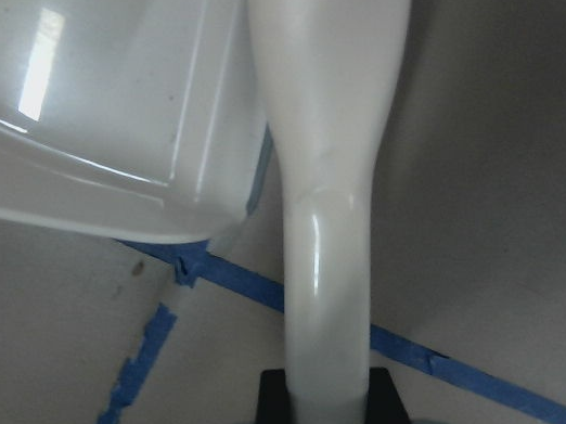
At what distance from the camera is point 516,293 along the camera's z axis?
22.3cm

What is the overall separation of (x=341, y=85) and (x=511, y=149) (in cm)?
10.4

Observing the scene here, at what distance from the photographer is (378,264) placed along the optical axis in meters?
0.21

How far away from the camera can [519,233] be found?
0.703 ft

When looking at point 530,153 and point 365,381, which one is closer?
point 365,381

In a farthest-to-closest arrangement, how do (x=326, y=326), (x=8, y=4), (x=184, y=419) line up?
(x=184, y=419), (x=8, y=4), (x=326, y=326)

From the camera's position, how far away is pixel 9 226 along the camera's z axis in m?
0.19

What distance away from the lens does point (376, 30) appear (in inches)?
5.15

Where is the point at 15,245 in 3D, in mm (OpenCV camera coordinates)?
(-102, 13, 193)

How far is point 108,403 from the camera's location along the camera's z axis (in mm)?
226

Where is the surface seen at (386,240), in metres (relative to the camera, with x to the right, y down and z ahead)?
(0.043, 0.012, 0.211)

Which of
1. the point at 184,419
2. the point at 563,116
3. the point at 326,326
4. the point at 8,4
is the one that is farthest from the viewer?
the point at 184,419

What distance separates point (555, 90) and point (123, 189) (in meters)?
0.17

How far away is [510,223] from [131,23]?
0.17 metres

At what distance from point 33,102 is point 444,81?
0.488ft

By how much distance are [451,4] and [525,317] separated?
0.458 feet

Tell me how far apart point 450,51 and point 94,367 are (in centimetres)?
19.4

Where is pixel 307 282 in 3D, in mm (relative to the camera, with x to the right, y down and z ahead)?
(6, 18, 129)

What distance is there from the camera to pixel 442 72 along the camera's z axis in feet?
0.62

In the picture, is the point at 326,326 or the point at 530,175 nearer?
the point at 326,326

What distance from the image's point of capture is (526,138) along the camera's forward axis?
0.20 meters

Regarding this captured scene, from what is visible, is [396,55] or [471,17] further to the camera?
[471,17]

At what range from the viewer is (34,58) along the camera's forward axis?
17.1 cm
